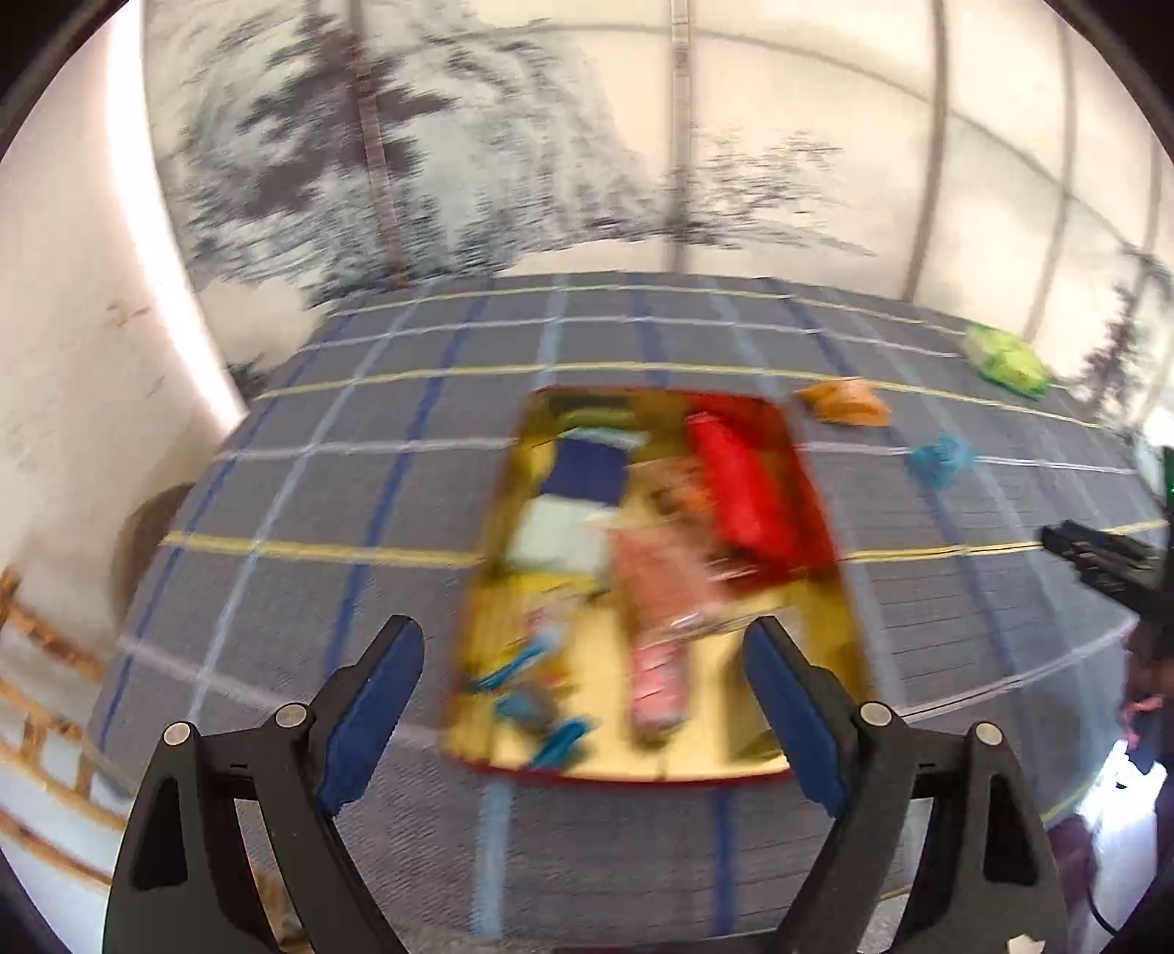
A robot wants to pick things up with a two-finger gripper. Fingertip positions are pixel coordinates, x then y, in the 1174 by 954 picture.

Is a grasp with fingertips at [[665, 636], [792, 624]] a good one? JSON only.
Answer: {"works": false, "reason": "finger_hits_object"}

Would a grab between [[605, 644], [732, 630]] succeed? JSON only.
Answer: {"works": true}

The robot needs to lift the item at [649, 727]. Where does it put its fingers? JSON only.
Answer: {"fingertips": [[604, 634], [732, 619]]}

